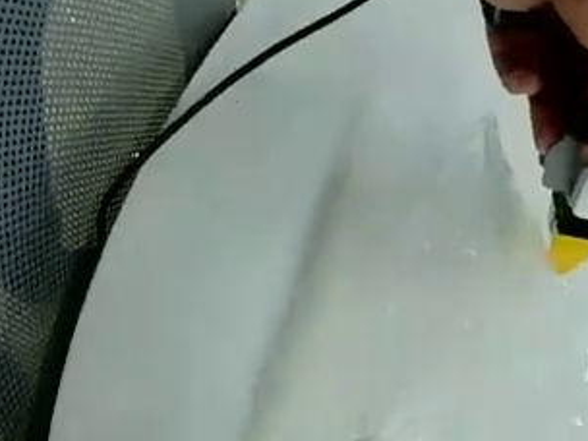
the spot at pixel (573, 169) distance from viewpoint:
164 mm
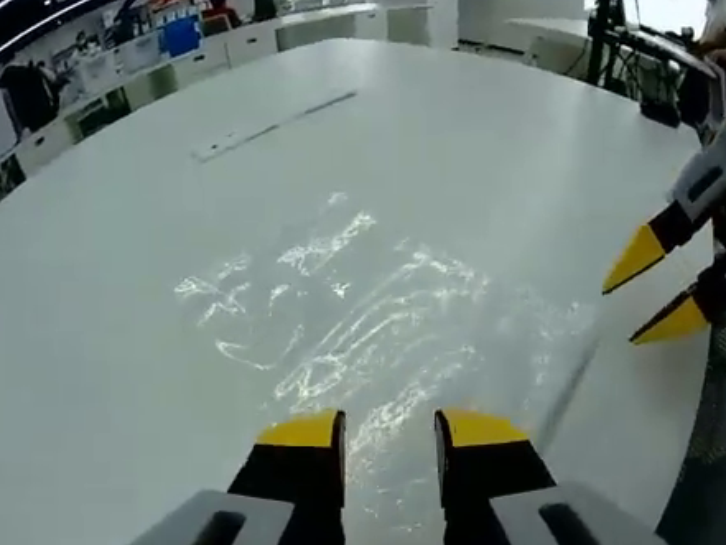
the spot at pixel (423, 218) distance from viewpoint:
292 mm
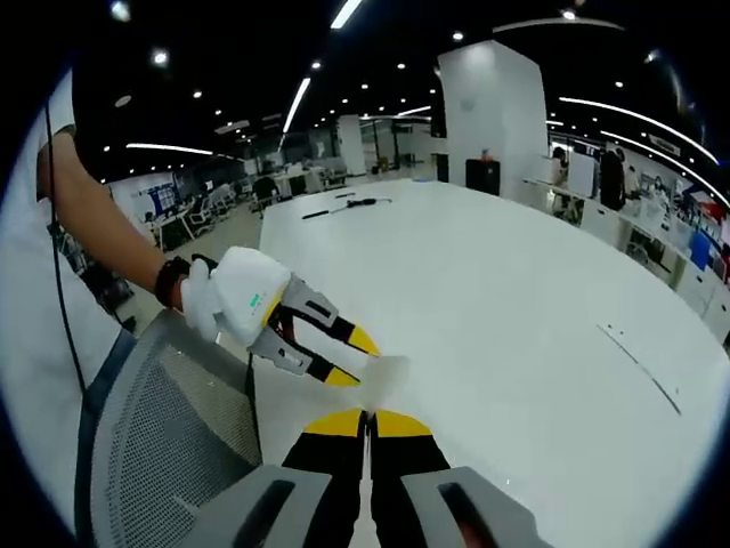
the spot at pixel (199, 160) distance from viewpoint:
4039 mm
